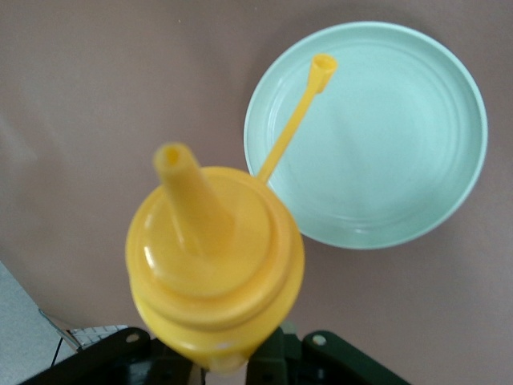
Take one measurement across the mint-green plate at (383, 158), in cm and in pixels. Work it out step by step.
Physical size ≈ 20.3 cm
Edge pixels: (293, 45), (444, 220)
Size in the image = √((444 − 293)² + (220 − 45)²) = 231 px
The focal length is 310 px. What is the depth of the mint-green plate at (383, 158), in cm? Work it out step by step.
Depth = focal length × physical size ÷ size in the image = 310 × 20.3 ÷ 231 = 27.2 cm
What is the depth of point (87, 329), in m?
0.645
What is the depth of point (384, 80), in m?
0.256
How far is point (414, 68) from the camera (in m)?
0.241
